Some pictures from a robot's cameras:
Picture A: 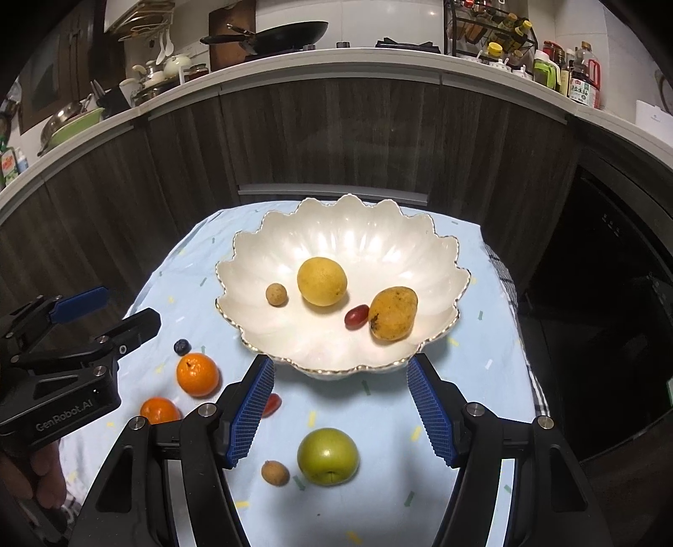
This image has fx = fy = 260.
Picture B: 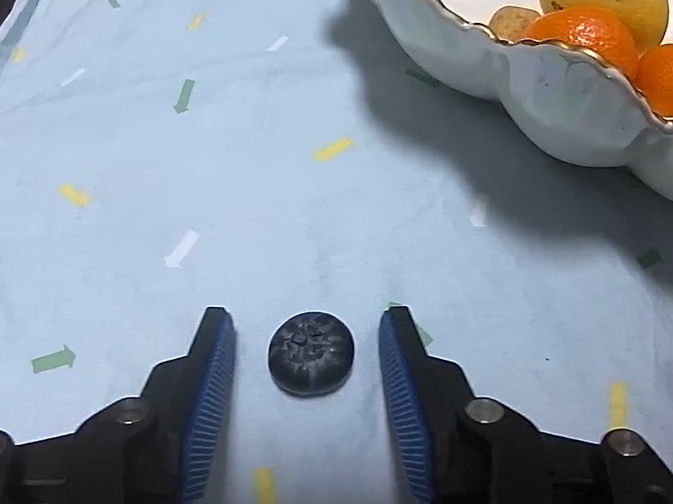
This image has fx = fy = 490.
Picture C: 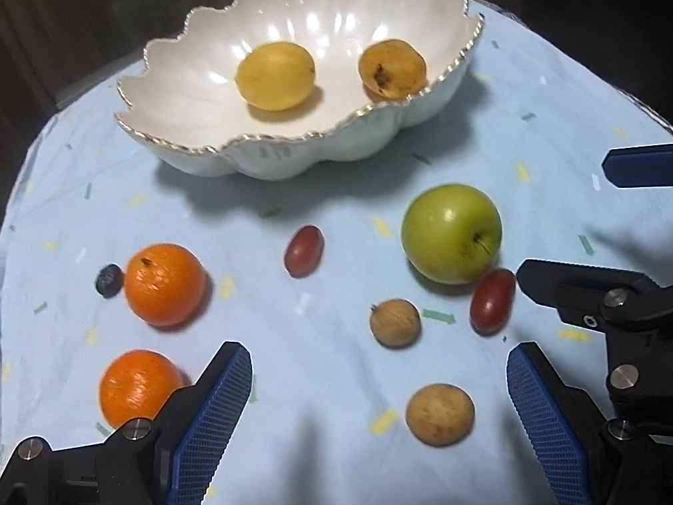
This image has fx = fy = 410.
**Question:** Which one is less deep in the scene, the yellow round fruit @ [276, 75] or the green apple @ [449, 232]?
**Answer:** the green apple

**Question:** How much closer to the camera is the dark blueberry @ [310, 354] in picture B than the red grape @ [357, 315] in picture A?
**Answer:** 164 millimeters

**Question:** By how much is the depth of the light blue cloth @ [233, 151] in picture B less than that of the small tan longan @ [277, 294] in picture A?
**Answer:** 131 millimeters

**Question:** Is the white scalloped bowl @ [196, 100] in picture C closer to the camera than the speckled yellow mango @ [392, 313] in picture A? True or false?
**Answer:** false

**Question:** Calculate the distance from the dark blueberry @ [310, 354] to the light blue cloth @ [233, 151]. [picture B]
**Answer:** 80 millimeters

